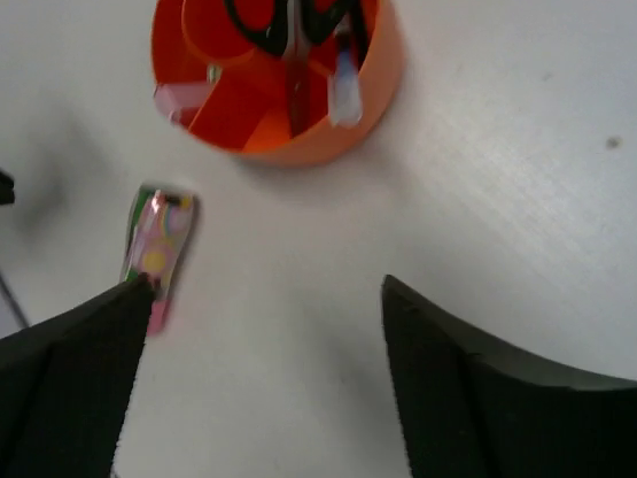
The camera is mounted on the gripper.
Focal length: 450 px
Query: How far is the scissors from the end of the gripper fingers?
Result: 14.4 centimetres
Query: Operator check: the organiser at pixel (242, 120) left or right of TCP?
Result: left
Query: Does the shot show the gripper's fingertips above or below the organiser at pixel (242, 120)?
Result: below
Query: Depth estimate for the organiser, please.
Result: 30.9 centimetres
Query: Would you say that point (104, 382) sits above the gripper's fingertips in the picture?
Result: no
